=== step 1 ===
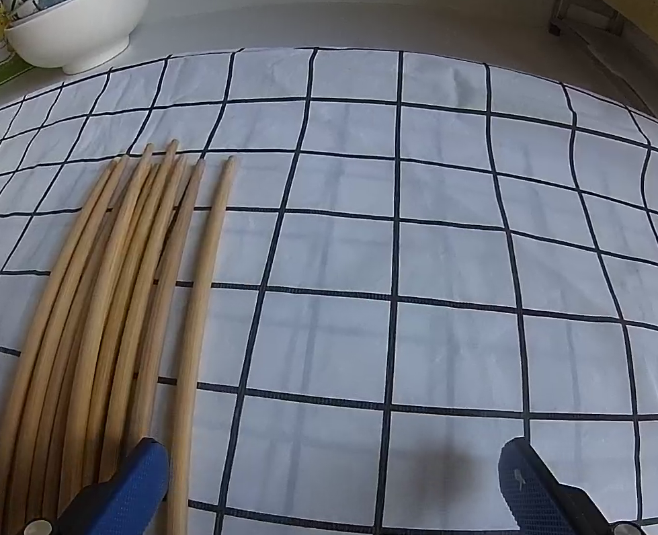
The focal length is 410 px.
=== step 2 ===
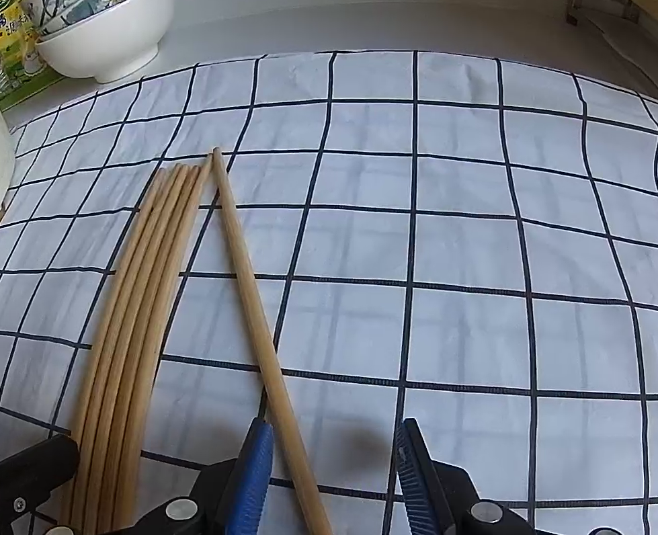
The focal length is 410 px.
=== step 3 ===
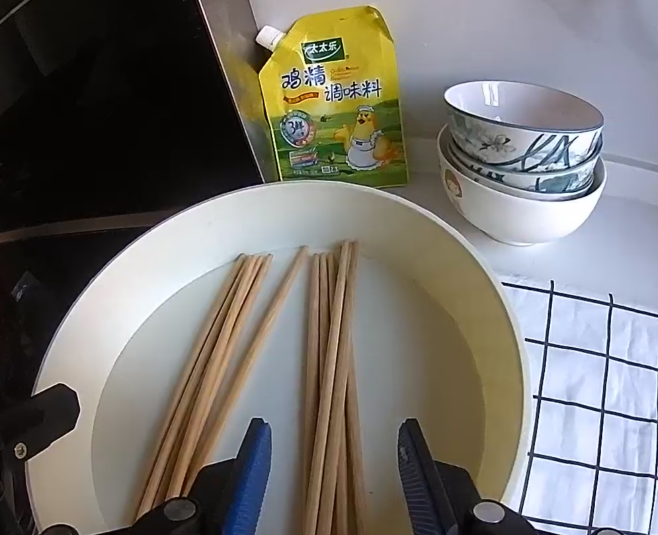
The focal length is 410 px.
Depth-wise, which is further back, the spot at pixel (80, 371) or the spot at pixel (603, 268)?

the spot at pixel (603, 268)

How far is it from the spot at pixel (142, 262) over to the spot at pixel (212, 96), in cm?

14.5 cm

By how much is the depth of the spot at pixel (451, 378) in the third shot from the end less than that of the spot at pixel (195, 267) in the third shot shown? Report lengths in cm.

18.7 cm

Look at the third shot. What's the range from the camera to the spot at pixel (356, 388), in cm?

23.1 cm

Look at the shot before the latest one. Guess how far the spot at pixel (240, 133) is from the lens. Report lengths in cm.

22.4 cm

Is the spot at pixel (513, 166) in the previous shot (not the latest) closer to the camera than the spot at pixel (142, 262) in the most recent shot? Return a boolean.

true

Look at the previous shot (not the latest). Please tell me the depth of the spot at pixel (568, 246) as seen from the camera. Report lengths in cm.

15.9 cm

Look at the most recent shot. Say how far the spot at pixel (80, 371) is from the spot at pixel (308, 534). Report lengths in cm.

19.2 cm

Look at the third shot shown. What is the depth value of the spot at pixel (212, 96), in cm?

31.2 cm

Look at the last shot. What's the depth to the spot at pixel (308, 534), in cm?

17.6 cm

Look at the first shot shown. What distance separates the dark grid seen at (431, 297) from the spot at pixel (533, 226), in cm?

6.4 cm

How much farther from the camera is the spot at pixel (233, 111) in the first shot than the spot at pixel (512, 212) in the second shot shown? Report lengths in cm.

3.9 cm

